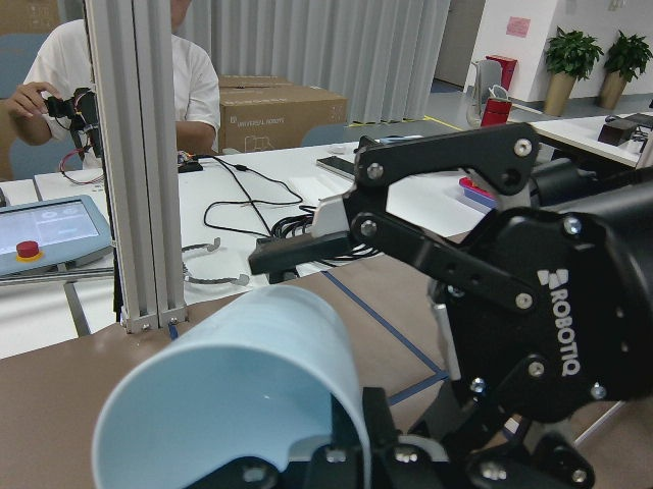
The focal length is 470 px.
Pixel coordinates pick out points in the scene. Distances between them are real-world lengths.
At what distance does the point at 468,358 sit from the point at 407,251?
4.6 cm

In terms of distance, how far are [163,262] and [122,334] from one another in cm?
9.9

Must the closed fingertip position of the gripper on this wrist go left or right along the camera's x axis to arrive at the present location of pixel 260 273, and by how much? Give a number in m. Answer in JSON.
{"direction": "left", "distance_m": 0.037}

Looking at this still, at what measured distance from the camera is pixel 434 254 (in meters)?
0.158

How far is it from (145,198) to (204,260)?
37.6 cm

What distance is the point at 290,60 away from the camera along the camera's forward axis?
147.22 inches

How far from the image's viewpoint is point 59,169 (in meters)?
1.095

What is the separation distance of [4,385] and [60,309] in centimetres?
23.1

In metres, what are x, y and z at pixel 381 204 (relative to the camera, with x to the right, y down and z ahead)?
(0.018, -0.014, 0.162)

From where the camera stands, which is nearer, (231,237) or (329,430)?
(329,430)

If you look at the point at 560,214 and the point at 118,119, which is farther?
the point at 118,119

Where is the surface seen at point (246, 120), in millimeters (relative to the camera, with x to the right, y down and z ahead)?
(-498, -759, 2850)

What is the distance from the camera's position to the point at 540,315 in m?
0.163

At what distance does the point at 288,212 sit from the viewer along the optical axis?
1.031 m

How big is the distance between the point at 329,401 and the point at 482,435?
59mm

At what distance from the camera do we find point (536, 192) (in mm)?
183

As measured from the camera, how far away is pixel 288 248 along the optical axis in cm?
16.5

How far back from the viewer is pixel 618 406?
526mm

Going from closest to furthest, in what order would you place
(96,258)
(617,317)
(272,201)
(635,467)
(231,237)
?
(617,317) < (635,467) < (96,258) < (231,237) < (272,201)

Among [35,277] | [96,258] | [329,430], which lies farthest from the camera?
[96,258]

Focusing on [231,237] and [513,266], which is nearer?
[513,266]

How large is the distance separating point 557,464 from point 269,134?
2.962 meters

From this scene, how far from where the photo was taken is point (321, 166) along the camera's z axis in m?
1.288

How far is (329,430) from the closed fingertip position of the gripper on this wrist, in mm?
31

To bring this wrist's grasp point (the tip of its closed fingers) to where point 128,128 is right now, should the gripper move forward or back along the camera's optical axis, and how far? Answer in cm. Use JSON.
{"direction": "forward", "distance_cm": 26.1}

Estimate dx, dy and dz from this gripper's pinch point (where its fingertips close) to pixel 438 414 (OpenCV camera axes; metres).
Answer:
(0.031, 0.009, 0.027)

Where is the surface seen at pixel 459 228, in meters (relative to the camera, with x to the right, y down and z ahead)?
(0.292, -0.040, 1.057)
